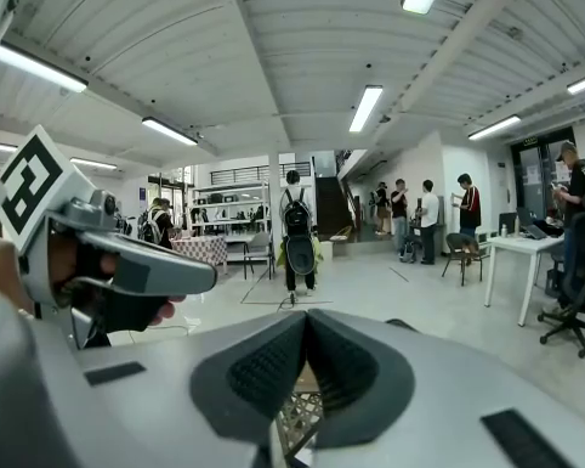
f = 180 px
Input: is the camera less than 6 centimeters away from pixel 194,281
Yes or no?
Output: no
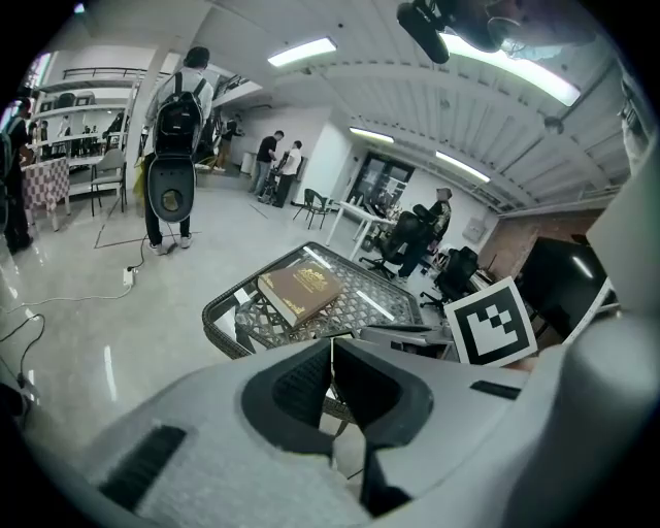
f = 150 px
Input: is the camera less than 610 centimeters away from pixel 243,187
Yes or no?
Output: yes
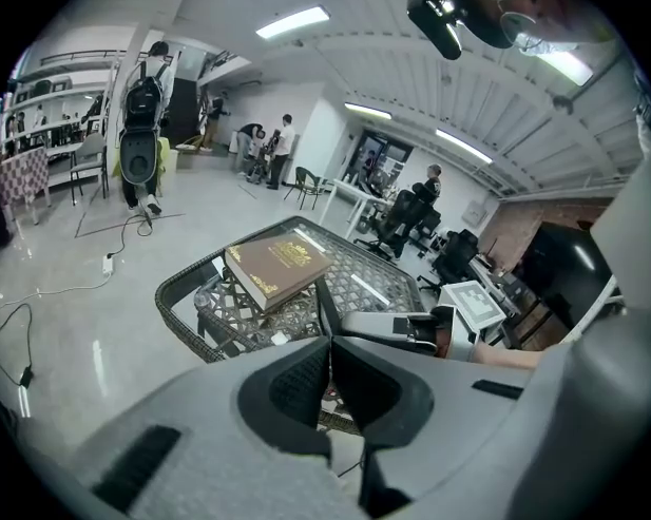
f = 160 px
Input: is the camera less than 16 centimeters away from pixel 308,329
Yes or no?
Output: no
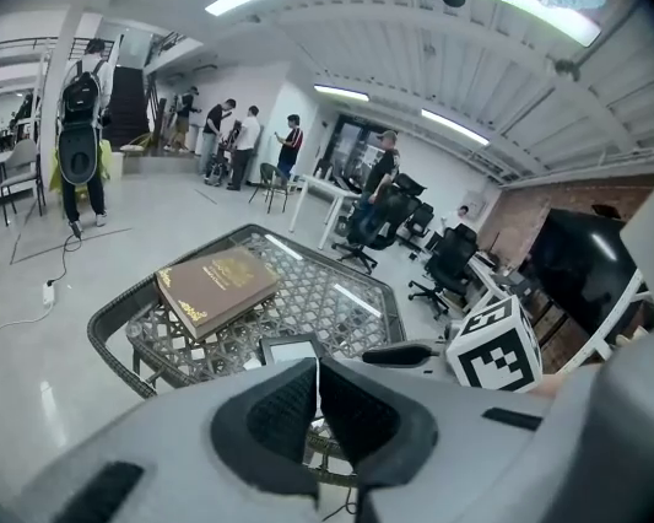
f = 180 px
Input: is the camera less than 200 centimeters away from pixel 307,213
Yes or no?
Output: no
